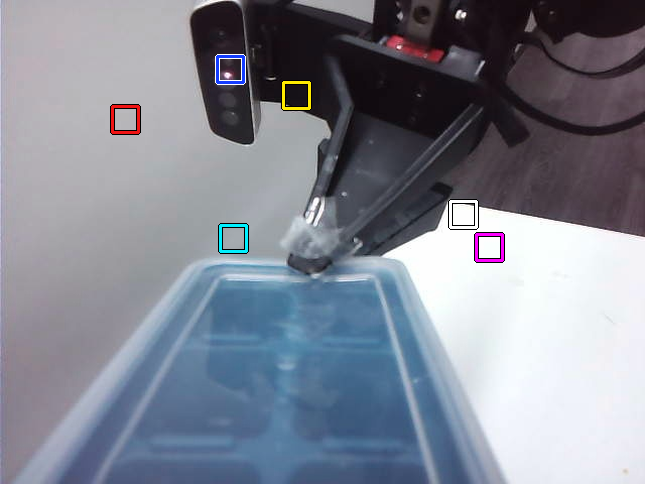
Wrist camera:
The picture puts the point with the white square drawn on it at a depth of five hundred sixty millimetres.
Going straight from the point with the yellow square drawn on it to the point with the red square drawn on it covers four hundred ninety-nine millimetres.
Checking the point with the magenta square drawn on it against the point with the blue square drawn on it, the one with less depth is the point with the blue square drawn on it.
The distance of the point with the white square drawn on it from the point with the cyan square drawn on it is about four hundred seventy-three millimetres.
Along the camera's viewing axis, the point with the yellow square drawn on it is two hundred sixteen millimetres out.
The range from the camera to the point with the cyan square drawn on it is eight hundred seventy-eight millimetres.
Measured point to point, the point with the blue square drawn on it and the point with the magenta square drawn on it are three hundred eighty-six millimetres apart.
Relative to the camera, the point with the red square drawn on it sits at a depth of six hundred twenty-eight millimetres.
